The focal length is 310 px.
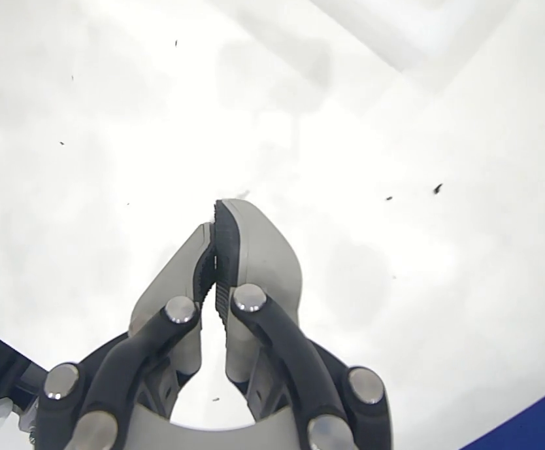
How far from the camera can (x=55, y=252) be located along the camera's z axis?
0.810 ft

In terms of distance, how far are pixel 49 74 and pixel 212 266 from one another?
0.203 metres

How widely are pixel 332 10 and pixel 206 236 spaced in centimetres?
15.6

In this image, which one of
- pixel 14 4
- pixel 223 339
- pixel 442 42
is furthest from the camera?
pixel 223 339

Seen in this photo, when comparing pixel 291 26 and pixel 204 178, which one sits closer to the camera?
pixel 291 26

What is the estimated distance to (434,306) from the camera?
25.8cm

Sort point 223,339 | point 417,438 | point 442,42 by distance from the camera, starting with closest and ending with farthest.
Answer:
point 442,42 < point 223,339 < point 417,438

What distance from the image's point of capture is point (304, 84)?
7.92 inches

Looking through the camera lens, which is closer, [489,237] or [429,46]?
[429,46]

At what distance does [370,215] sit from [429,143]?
0.059 m

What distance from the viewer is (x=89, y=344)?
0.282 m

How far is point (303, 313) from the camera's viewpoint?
10.35 inches

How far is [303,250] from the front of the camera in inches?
9.56

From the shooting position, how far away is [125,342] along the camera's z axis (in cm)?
7.1

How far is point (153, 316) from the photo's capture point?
0.080m

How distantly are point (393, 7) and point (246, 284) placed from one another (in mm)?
154

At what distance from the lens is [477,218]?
0.232 m

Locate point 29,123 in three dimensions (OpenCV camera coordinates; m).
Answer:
(-0.185, -0.077, 0.208)

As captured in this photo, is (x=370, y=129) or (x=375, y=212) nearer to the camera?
(x=370, y=129)

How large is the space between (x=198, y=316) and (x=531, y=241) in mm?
255

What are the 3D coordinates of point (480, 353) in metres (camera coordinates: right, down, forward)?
(0.170, 0.105, 0.273)

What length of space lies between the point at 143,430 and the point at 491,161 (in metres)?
0.246

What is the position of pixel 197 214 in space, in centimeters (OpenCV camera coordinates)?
(-5.9, -0.8, 23.4)
